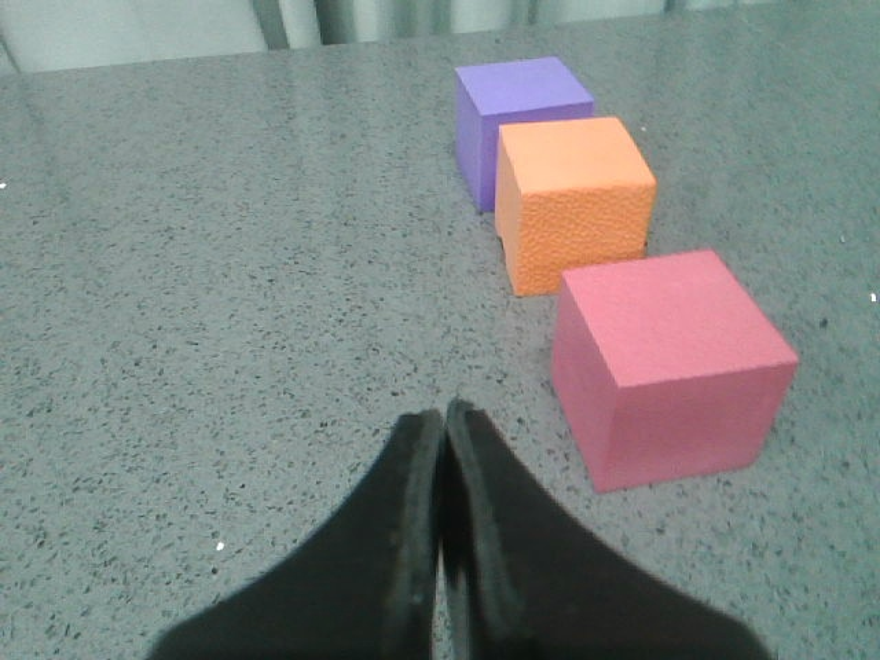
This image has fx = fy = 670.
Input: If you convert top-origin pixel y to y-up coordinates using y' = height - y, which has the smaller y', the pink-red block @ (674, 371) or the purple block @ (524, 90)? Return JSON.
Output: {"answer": "the pink-red block"}
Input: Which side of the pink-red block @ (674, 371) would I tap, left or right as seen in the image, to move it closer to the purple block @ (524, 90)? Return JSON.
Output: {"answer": "right"}
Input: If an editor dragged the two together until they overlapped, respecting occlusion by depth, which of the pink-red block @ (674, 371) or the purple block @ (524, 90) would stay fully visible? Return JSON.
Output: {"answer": "the pink-red block"}
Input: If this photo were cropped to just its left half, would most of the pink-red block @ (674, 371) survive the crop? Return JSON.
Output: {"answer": "no"}
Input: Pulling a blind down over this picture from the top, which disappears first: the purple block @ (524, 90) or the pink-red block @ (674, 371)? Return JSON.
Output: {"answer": "the purple block"}
